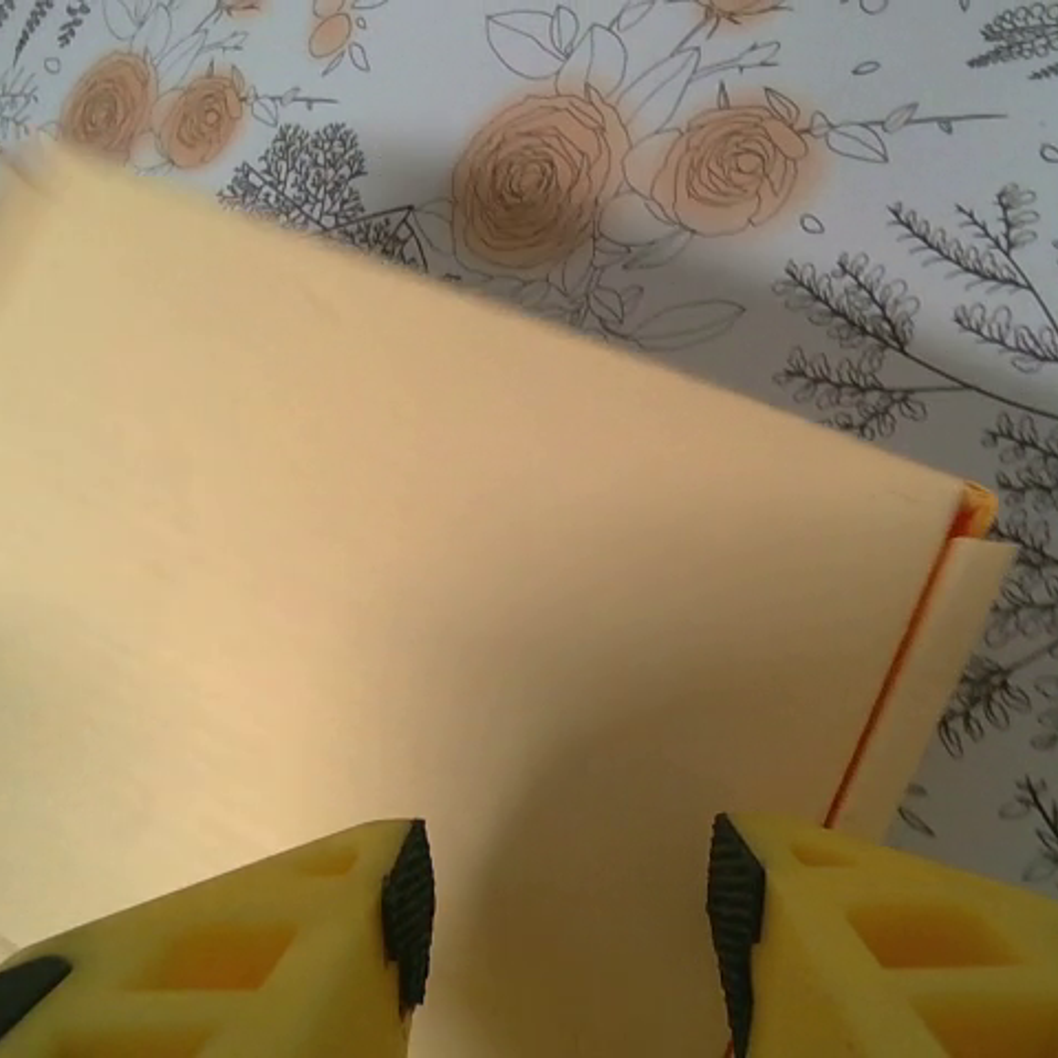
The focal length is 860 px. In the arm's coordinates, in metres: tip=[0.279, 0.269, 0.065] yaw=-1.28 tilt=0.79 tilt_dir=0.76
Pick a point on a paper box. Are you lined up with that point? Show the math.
Paper box: pixel (261, 541)
Going straight down, the gripper lands at: (648, 834)
Offset right in the image ~ -0.056 m
Offset up in the image ~ 0.044 m
Image right, in the arm's axes = (cos(yaw), sin(yaw)) = (cos(-1.28), sin(-1.28)) = (0.287, -0.958)
Image up, in the arm's axes = (-sin(yaw), cos(yaw)) = (0.958, 0.287)
Move = offset right * image right + offset up * image up = -0.056 * (0.287, -0.958) + 0.044 * (0.958, 0.287) = (0.026, 0.066) m
Target = tip + move = (0.279, 0.269) + (0.026, 0.066) = (0.305, 0.335) m
Length of the move = sqrt(0.026**2 + 0.066**2) = 0.071 m
Lined up (within 0.02 m)? 0.071 >= 0.02, so no
